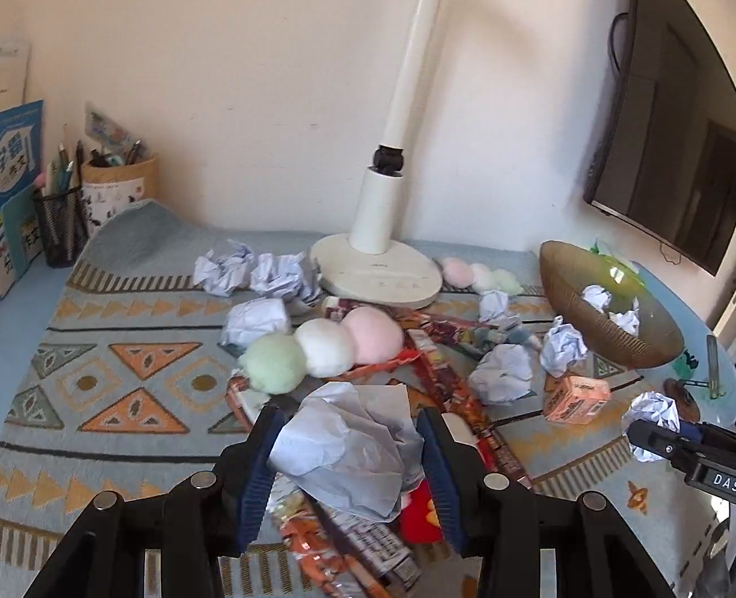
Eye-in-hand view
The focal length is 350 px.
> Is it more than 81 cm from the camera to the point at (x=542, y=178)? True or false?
false
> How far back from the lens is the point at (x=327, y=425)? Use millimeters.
96 mm
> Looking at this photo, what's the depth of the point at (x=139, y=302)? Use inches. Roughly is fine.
11 in
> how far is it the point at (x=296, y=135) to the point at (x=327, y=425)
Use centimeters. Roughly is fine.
38 cm
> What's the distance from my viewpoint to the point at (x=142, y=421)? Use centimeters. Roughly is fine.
19 cm
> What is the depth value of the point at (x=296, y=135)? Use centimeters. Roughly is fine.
39 cm
